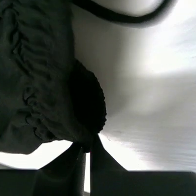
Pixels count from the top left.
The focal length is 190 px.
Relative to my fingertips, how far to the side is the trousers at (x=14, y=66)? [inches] 2.3 inches left, approximately.
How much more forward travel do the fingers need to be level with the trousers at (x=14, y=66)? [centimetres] Approximately 3.9 centimetres.
